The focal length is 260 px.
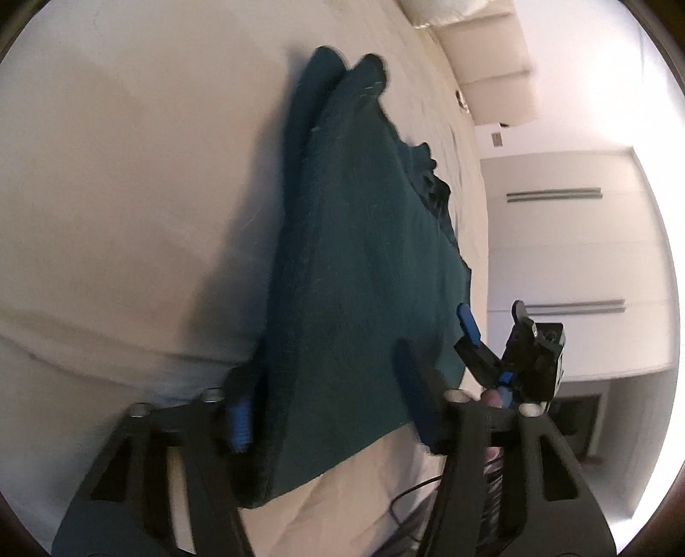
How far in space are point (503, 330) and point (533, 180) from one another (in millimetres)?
1566

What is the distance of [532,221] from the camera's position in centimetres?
200.5

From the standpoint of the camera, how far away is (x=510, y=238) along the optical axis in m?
2.12

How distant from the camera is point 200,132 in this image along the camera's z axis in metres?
0.08

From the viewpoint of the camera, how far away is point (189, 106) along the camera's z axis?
7.5 cm

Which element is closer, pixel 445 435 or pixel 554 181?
pixel 445 435

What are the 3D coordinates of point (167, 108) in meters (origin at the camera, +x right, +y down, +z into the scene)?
(-0.063, -0.063, 0.067)

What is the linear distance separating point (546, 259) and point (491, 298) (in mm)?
673

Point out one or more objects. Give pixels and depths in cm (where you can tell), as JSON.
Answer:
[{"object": "dark teal garment", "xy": [355, 240]}, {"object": "cream bed sheet", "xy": [129, 172], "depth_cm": 6.0}, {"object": "black cable", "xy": [417, 486]}]

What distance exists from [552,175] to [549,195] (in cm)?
25.8

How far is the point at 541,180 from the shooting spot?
1.97m

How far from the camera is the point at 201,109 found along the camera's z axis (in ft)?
0.26

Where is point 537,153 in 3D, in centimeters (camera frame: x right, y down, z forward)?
(216.4, -135.4, 201.1)

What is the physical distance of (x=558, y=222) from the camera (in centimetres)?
183.1

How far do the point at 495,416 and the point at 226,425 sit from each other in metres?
0.09

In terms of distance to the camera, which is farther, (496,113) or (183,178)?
(496,113)

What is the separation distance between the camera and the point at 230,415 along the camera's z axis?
0.07 m

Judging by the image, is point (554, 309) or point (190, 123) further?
point (554, 309)
